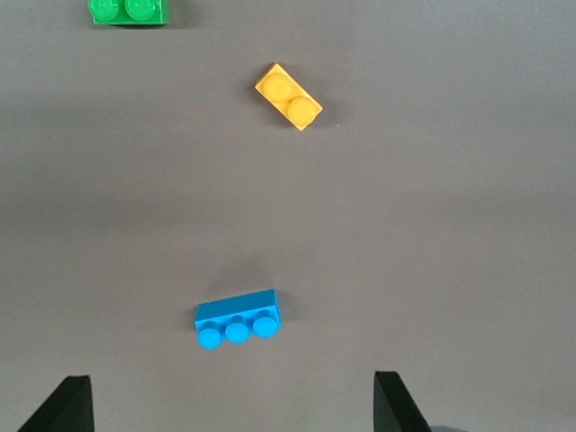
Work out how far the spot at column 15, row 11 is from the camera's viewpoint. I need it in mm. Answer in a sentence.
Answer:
The distance from the camera to the spot at column 15, row 11 is 441 millimetres.
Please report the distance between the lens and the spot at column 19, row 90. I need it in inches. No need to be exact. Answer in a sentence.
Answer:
Measured from the camera, the spot at column 19, row 90 is 18 inches away.
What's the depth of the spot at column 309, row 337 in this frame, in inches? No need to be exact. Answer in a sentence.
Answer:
The spot at column 309, row 337 appears at a camera distance of 24 inches.
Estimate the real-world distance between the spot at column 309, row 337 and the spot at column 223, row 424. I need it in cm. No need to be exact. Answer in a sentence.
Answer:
Measured in 3D, the distance from the spot at column 309, row 337 to the spot at column 223, row 424 is 18 centimetres.
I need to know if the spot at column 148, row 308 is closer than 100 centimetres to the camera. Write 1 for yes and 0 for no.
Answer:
1
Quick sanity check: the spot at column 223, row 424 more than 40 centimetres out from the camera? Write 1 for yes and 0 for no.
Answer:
1
